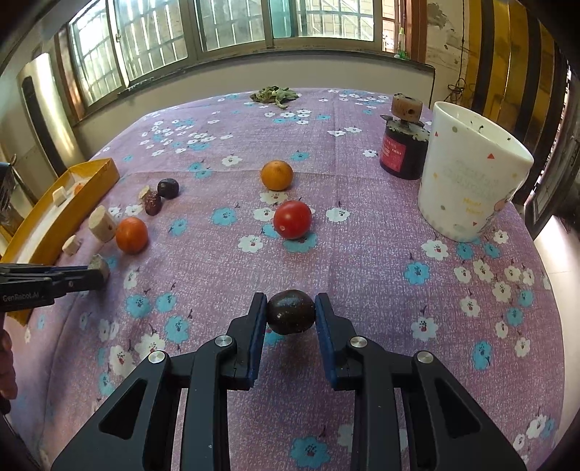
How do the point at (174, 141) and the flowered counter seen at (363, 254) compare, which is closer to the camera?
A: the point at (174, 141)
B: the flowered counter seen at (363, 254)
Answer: B
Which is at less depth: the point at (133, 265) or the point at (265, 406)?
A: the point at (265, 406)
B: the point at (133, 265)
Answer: A
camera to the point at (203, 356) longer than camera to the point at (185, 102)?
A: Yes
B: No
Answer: B
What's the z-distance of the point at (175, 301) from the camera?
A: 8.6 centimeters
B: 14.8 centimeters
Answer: B
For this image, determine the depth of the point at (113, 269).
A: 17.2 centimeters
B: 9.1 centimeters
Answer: A
